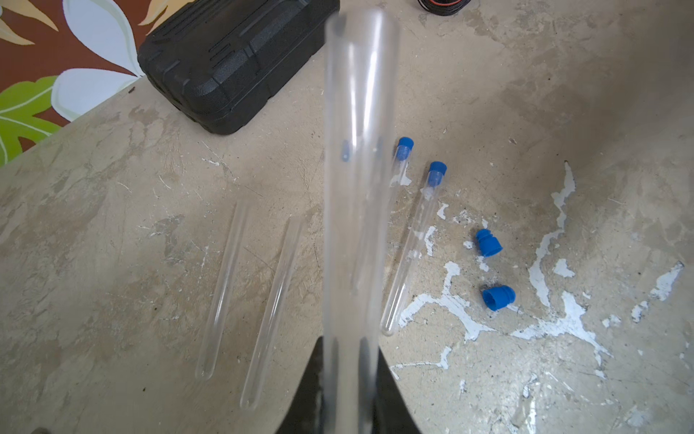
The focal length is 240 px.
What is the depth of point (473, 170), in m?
0.254
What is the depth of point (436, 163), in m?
0.245
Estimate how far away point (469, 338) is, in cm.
19.7
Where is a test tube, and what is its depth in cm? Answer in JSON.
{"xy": [427, 204], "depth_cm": 24.5}
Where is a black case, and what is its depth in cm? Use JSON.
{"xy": [222, 55], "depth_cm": 25.7}
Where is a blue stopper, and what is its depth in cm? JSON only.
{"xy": [490, 246], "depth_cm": 21.1}
